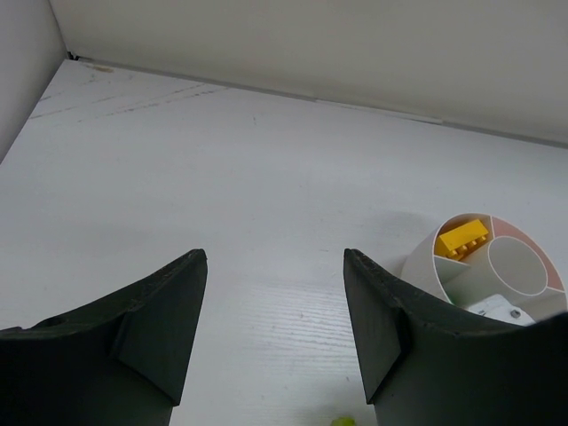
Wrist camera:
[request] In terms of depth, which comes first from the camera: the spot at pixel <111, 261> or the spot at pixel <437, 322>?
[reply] spot at pixel <437, 322>
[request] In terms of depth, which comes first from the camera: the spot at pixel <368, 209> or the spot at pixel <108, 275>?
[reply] spot at pixel <108, 275>
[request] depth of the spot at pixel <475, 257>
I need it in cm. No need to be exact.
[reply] 35
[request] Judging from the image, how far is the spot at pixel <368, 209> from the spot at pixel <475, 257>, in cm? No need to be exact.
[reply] 16
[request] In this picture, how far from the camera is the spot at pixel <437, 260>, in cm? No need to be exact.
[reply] 35
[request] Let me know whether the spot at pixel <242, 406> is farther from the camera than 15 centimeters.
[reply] yes
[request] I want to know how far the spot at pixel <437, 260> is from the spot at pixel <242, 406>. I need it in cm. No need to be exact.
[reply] 24
